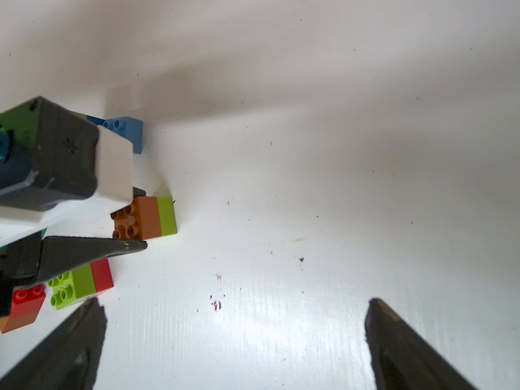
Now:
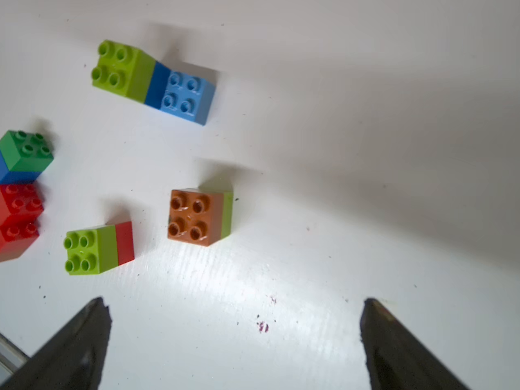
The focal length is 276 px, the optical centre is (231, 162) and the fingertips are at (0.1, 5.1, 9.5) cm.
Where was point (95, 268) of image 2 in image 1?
[72, 295]
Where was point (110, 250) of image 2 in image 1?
[85, 280]
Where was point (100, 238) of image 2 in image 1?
[73, 271]
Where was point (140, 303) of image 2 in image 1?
[124, 324]
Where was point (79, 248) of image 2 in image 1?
[59, 283]
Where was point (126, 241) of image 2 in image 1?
[103, 274]
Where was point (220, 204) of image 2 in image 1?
[153, 205]
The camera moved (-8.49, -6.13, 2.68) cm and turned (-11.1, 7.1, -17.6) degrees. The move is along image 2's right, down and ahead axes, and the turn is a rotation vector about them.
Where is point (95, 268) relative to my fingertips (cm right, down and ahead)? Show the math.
In image 1: (72, 295)
Lens distortion: small
Corrected for the turn = (72, 295) rotated by (11.1, -7.1, 17.6) degrees = (7, 184)
Parallax in x = 7 − 95 = -88 px
Pixels from centre = 7 − 231 = -224 px
Depth = (focal length × move right − pixels from centre × move ahead) ÷ parallax = (276 × (-8.49) − (-224) × 2.68) ÷ (-88) = (-2343.24 − (-600.32)) ÷ (-88) = -1742.92 ÷ (-88) = 19.8 cm
Right of the camera ≈ -9.8 cm
Down from the camera ≈ 7.1 cm
Offset = (right, down, depth) − fingertips = (-9.8, 7.1, 19.8) − (0.1, 5.1, 9.5) = (-9.9, 2.0, 10.3) cm
Is that point where the fingertips would close? no
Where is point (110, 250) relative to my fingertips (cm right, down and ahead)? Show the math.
In image 1: (85, 280)
Lens distortion: small
Corrected for the turn = (85, 280) rotated by (11.1, -7.1, 17.6) degrees = (24, 173)
Parallax in x = 24 − 110 = -86 px
Pixels from centre = 24 − 231 = -207 px
Depth = (focal length × move right − pixels from centre × move ahead) ÷ parallax = (276 × (-8.49) − (-207) × 2.68) ÷ (-86) = (-2343.24 − (-554.76)) ÷ (-86) = -1788.48 ÷ (-86) = 20.8 cm
Right of the camera ≈ -9.2 cm
Down from the camera ≈ 6.2 cm
Offset = (right, down, depth) − fingertips = (-9.2, 6.2, 20.8) − (0.1, 5.1, 9.5) = (-9.3, 1.1, 11.3) cm
Is that point where the fingertips would close? no
